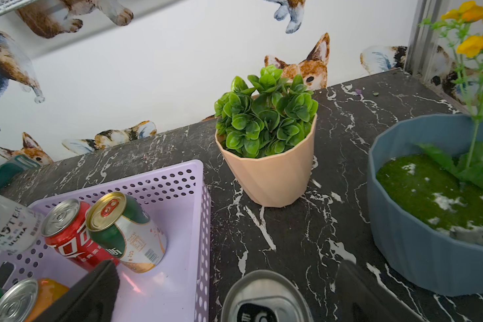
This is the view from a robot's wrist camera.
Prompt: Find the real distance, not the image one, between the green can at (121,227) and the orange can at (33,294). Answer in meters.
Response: about 0.099 meters

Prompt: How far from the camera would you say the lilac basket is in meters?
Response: about 0.304 meters

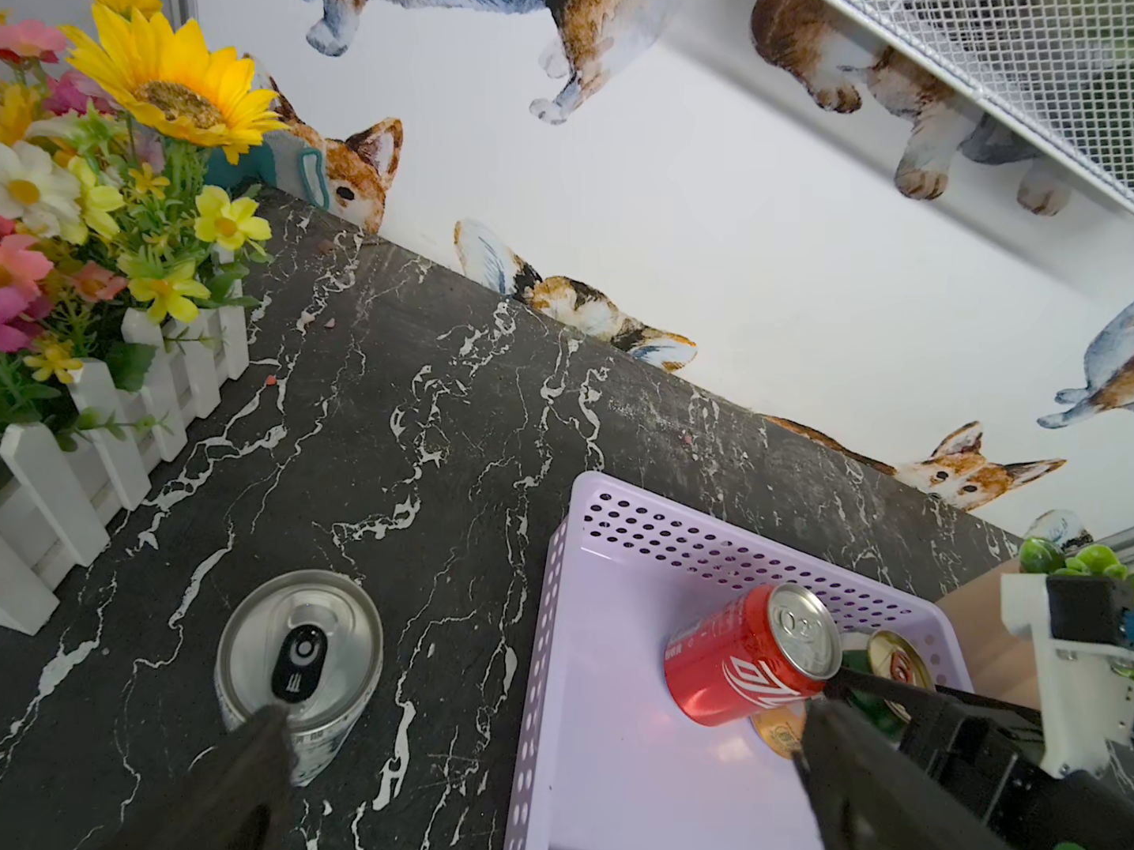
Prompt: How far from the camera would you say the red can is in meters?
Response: about 0.321 meters

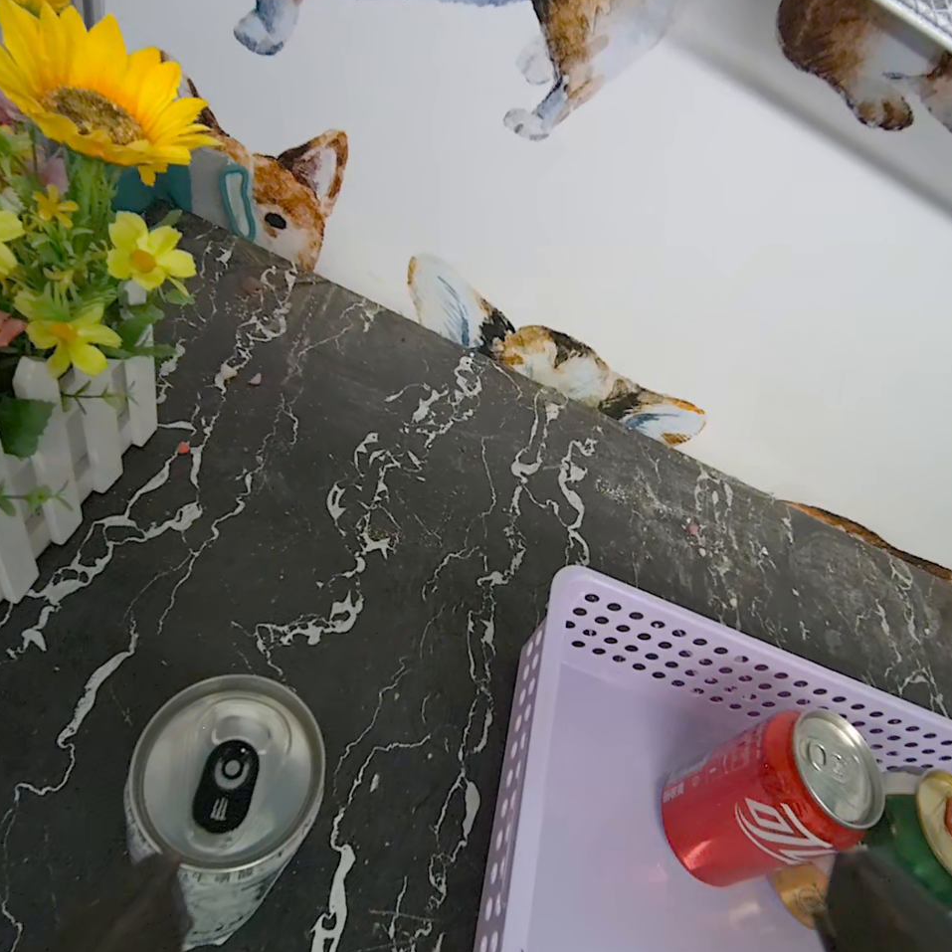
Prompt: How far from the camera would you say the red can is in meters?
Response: about 0.327 meters

